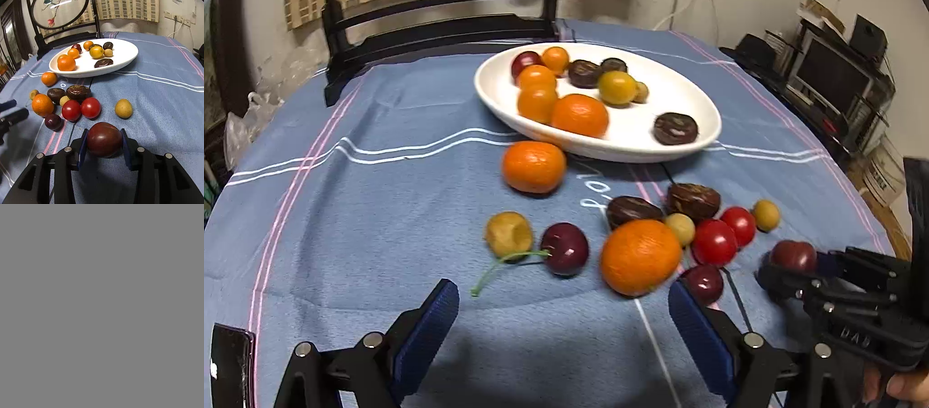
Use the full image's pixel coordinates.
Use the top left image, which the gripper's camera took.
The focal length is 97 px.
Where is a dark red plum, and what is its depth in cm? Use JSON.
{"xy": [104, 138], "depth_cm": 9.1}
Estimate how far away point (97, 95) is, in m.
0.171
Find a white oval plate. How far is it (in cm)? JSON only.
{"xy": [124, 61], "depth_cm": 17.0}
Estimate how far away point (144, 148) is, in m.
0.077
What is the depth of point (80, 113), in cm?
13.8
